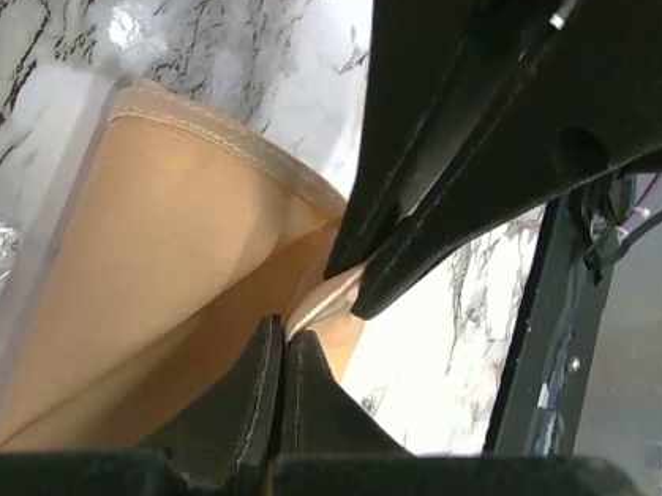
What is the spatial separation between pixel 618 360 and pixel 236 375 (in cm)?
50.7

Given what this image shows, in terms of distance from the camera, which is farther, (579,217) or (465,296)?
(579,217)

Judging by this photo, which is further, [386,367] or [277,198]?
[386,367]

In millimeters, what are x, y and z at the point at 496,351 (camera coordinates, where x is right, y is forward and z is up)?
(89, 331, -55)

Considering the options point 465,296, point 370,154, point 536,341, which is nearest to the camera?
point 370,154

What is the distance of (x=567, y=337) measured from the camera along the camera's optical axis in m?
0.419

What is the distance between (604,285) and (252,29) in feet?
1.304

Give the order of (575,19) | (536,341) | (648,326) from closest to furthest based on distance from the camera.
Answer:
1. (575,19)
2. (536,341)
3. (648,326)

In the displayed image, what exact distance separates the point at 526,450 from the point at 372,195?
30.2 cm

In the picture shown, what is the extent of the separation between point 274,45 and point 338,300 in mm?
86

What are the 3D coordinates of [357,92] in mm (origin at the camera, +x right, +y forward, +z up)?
(9, 223, 55)

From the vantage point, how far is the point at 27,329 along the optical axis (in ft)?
0.425

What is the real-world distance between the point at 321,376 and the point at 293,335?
0.028m

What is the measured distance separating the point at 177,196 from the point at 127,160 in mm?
13

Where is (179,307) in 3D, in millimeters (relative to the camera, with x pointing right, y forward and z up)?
(-34, 137, -13)

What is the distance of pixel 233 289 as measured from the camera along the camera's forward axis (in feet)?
0.502

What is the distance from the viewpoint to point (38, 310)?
128 mm

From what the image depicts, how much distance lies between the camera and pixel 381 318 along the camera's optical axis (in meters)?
0.239

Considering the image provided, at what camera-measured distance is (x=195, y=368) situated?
0.152 metres

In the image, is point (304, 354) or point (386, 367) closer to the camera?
point (304, 354)

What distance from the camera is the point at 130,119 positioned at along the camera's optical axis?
13.6 cm

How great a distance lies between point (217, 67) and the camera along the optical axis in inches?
6.70

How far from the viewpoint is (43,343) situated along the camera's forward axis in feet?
0.407
